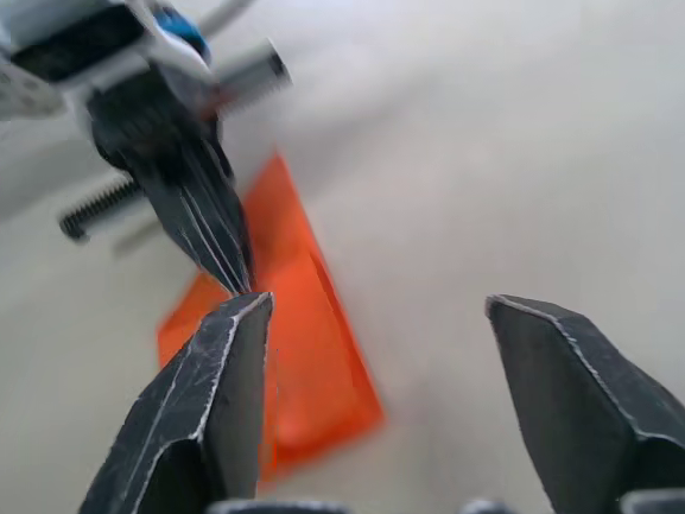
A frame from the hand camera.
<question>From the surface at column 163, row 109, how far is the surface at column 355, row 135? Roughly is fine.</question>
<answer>4 in</answer>
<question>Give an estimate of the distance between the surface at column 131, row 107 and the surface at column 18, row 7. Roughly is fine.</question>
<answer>2 in</answer>
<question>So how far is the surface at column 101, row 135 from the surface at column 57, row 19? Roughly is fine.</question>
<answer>2 in</answer>
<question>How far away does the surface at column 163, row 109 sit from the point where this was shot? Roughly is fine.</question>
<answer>7 in</answer>
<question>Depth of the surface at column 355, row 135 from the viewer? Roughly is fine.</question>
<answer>9 in</answer>
